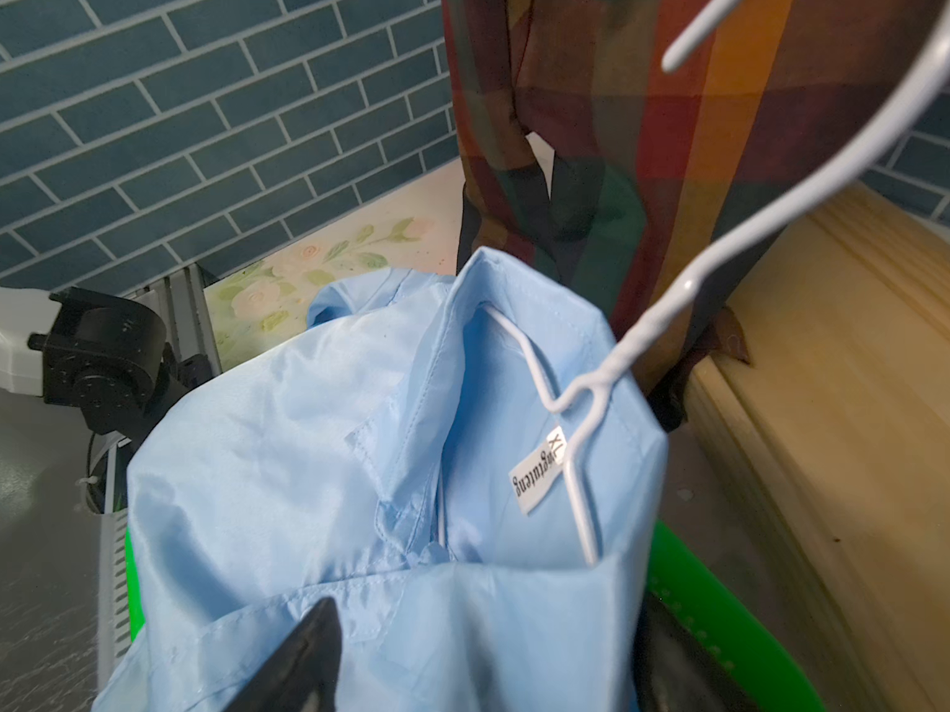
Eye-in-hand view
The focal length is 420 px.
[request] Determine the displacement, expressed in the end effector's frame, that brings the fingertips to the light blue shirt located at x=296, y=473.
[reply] 3.7 in left, 2.1 in down, 4.3 in forward
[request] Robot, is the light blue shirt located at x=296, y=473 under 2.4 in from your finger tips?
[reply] no
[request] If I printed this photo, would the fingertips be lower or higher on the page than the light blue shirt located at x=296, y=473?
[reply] lower
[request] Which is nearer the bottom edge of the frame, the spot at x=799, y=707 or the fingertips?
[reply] the spot at x=799, y=707
